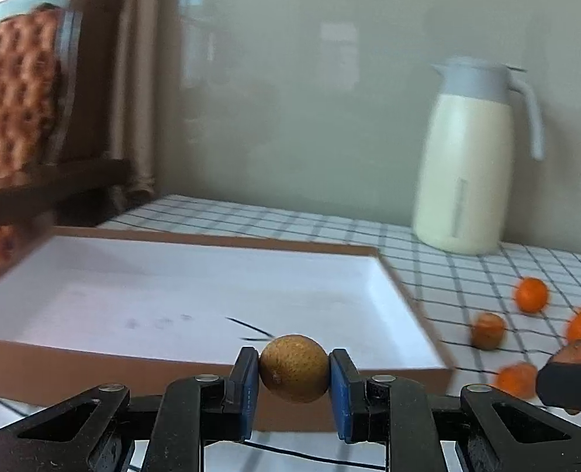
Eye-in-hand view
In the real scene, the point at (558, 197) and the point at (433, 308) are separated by 411 mm, point to point.
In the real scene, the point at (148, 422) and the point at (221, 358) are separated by 221 mm, point to point.
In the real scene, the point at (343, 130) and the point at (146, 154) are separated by 360 mm, point to point.
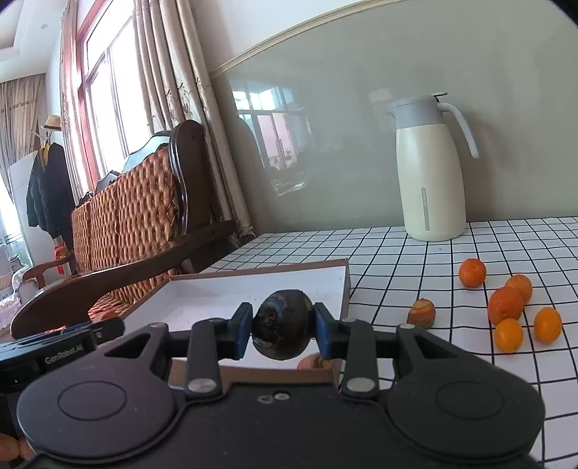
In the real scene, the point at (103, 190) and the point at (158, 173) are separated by 595 mm, point to point.
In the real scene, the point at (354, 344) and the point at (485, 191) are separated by 593 mm, point to point.
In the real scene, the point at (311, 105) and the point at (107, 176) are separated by 1088 mm, point to point.
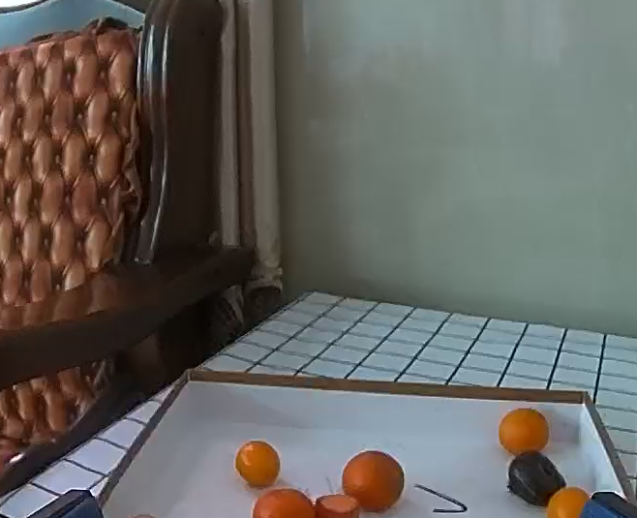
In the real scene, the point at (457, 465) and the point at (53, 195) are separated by 598 mm, point to point.
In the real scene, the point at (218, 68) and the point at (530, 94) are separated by 391 mm, point to point.
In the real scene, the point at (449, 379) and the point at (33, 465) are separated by 429 mm, point to point.
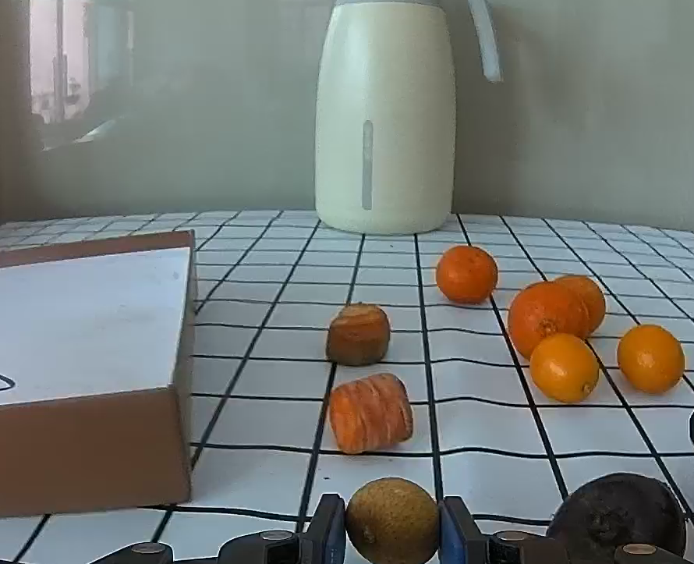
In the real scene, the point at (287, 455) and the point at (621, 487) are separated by 126 mm, point to point.
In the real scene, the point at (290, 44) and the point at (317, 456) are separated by 525 mm, point to point.
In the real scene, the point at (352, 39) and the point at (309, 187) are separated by 207 mm, point to point.
